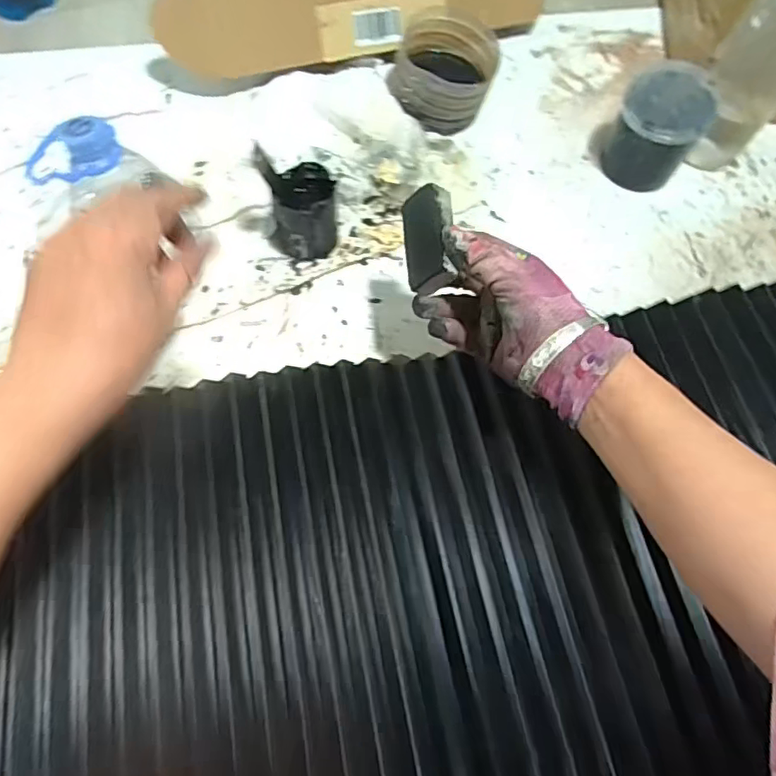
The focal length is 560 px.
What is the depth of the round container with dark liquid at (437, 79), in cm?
57.9
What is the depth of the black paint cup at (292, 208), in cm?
47.5
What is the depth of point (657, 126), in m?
0.512
